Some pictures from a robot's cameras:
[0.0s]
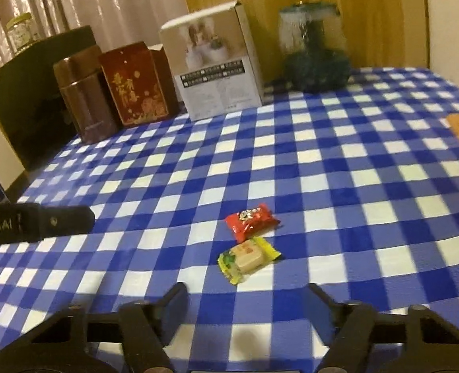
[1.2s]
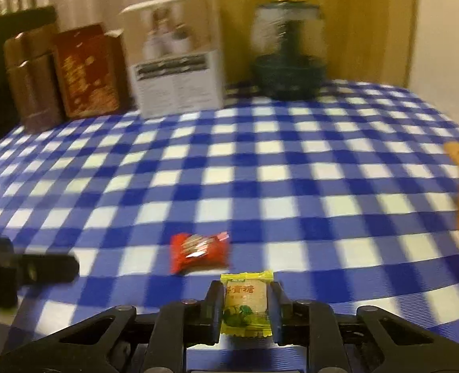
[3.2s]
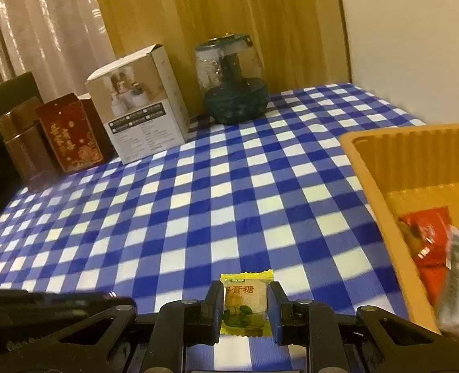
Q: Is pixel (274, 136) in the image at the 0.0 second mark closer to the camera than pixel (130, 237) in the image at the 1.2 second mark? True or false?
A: False
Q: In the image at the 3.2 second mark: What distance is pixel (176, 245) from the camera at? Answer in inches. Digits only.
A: 12.3
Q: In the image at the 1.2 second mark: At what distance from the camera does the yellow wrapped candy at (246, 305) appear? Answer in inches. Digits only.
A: 5.0
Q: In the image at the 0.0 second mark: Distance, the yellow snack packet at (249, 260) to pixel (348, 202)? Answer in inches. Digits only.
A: 4.3
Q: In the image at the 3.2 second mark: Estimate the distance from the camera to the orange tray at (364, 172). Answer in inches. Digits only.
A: 8.8
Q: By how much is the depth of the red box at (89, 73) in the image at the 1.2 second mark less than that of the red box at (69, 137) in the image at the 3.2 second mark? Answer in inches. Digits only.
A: 4.1
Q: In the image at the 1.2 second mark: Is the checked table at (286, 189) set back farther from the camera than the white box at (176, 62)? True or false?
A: False
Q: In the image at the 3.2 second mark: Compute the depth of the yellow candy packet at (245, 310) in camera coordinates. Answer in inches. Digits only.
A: 4.9
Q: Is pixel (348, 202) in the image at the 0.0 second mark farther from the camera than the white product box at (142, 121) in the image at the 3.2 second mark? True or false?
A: False
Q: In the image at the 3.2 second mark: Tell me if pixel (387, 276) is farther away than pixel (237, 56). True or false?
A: False
